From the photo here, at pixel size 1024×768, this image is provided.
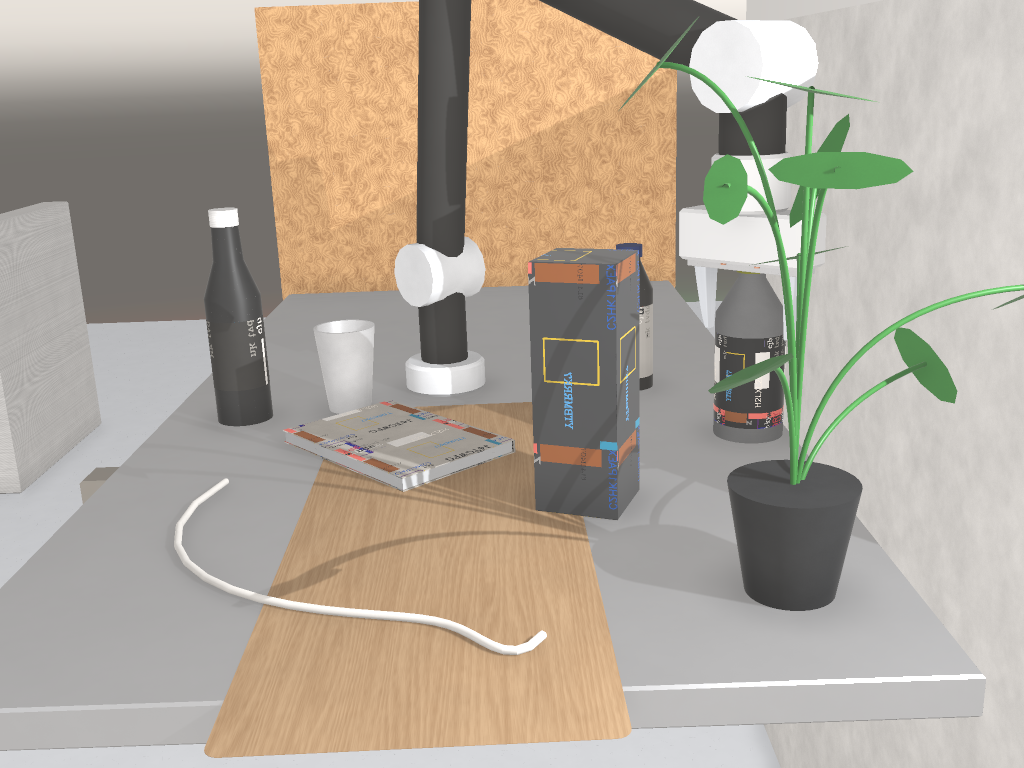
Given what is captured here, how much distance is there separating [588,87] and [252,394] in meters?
0.898

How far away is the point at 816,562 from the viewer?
0.704 meters

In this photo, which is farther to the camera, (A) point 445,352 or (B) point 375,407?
(A) point 445,352

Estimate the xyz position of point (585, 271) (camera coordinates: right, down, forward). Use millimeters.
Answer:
(57, -88, 825)

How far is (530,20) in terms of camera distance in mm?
1738

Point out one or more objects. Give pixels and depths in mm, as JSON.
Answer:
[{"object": "cup", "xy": [346, 362], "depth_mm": 1158}, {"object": "bottle", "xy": [235, 329], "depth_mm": 1124}]

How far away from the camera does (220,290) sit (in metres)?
1.116

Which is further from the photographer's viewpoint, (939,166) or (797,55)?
(939,166)

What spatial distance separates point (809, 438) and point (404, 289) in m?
0.623

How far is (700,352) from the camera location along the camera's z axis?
54.45 inches

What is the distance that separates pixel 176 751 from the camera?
6.339ft

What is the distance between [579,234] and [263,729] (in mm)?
1335

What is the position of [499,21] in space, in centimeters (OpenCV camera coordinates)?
(-2.0, -59.4, 173.8)

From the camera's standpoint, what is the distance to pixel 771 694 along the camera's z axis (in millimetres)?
640

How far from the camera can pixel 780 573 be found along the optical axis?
71.1 cm

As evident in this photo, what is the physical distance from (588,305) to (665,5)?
277mm

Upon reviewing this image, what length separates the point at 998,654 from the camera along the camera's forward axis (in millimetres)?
970

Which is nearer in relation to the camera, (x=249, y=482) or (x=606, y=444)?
(x=606, y=444)
